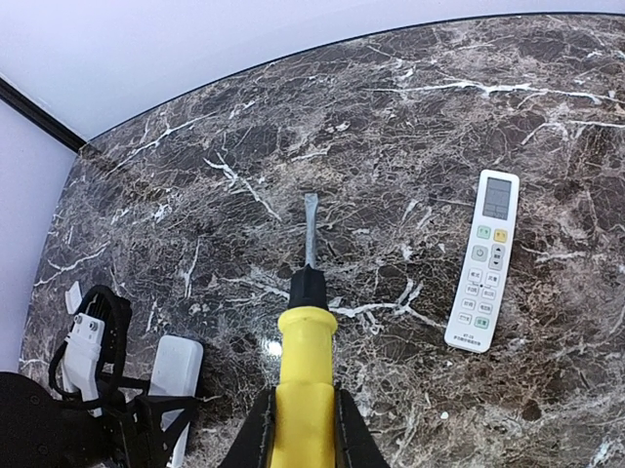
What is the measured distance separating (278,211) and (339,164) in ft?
0.26

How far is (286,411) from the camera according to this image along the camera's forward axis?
0.258 ft

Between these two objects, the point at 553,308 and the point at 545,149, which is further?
the point at 545,149

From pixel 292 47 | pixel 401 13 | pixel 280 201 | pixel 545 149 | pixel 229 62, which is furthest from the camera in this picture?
pixel 229 62

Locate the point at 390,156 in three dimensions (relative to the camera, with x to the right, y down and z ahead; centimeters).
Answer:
(8.6, -7.8, 32.0)

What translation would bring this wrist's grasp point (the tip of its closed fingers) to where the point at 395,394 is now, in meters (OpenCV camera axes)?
(0.071, 0.072, 0.140)

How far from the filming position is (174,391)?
0.918ft

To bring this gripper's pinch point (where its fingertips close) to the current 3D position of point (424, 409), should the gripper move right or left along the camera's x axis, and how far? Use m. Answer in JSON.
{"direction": "right", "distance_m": 0.092}

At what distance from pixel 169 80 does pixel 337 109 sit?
0.36 metres

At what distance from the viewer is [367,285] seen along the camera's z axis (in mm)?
278

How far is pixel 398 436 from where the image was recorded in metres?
0.22

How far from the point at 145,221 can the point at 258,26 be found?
333mm

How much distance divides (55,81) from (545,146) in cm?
83.1

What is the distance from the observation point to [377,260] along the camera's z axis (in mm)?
284

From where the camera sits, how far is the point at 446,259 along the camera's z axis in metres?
0.26

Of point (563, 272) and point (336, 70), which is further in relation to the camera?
point (336, 70)

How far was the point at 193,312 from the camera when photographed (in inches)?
13.39

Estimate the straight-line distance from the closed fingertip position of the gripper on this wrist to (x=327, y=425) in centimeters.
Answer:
2.0

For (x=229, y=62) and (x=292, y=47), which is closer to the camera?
(x=292, y=47)

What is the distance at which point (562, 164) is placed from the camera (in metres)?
0.24

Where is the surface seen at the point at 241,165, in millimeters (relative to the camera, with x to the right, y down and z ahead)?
(-75, -85, 398)

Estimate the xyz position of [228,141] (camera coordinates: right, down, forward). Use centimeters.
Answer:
(-10.0, -12.4, 42.8)

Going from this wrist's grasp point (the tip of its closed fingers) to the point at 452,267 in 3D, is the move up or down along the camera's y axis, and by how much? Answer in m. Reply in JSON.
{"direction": "up", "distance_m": 0.025}

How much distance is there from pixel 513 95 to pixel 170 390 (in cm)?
46.3

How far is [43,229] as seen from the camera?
606mm

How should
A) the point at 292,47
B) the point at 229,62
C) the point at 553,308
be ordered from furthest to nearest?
the point at 229,62
the point at 292,47
the point at 553,308

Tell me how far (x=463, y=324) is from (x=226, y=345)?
0.710 feet
